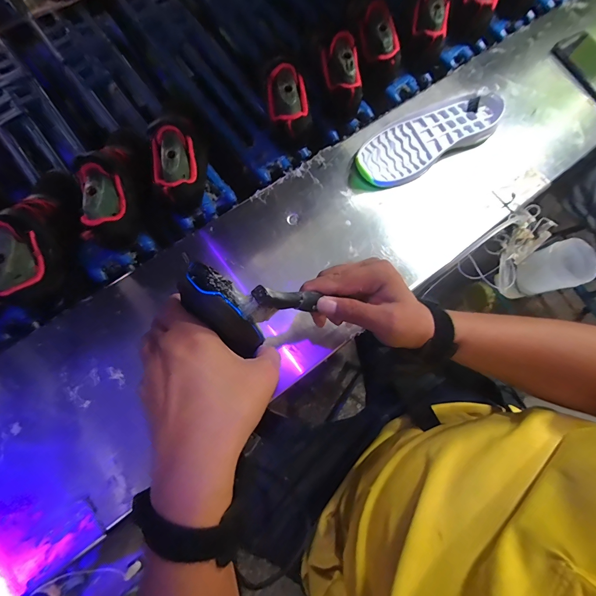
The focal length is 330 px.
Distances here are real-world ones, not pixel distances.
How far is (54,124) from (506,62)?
74.1cm

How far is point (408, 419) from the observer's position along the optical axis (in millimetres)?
449

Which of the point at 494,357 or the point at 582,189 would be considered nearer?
the point at 494,357

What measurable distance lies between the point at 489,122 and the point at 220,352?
533mm

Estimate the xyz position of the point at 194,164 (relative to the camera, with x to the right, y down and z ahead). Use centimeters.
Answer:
(-13.8, -17.9, 43.7)

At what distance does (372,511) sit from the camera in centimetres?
32.7

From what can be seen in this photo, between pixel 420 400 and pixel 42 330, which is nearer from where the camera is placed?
pixel 42 330

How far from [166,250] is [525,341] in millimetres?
424

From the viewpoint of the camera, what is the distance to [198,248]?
1.415 feet

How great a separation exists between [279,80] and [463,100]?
0.285m

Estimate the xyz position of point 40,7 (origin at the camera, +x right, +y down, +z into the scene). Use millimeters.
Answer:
(-256, -289, 324)

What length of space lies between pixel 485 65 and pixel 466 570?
2.255 ft

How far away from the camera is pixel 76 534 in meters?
0.347

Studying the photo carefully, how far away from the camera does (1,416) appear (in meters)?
0.370

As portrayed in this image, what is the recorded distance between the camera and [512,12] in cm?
59.7

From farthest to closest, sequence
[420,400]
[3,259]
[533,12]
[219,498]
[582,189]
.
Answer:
[582,189]
[533,12]
[420,400]
[3,259]
[219,498]

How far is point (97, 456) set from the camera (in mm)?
361

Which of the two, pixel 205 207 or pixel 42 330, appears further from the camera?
pixel 205 207

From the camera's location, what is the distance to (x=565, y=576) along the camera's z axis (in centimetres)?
19.8

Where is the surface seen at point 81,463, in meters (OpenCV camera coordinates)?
(-0.239, 0.183, 0.360)

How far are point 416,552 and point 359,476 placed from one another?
0.152 m

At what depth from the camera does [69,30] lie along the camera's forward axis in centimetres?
53.8

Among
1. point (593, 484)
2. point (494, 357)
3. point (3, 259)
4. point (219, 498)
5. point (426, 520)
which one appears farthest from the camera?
point (3, 259)
